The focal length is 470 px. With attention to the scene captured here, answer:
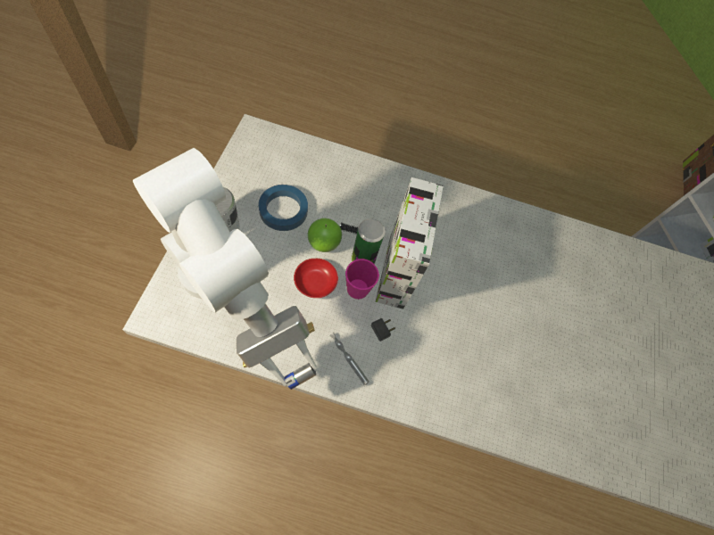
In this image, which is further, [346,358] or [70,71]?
[70,71]

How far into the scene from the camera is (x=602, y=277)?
1.087m

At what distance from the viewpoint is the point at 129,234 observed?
2.011m

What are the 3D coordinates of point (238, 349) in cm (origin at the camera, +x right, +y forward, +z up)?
(-18.6, 73.8, -13.0)

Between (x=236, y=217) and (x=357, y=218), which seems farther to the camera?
(x=357, y=218)

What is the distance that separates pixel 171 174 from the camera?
63.8cm

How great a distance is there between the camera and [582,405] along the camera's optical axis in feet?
3.109

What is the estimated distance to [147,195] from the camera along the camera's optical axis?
2.045 feet

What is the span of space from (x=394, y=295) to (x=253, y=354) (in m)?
0.324

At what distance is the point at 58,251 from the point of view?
1940mm

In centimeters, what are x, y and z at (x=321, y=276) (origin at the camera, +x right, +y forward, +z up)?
(-7.5, 100.0, -2.0)

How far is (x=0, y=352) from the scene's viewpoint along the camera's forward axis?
5.711 ft

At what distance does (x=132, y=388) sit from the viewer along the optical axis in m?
1.741

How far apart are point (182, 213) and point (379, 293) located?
43.6 cm

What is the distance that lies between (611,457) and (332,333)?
1.948 ft

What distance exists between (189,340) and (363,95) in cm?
196.7
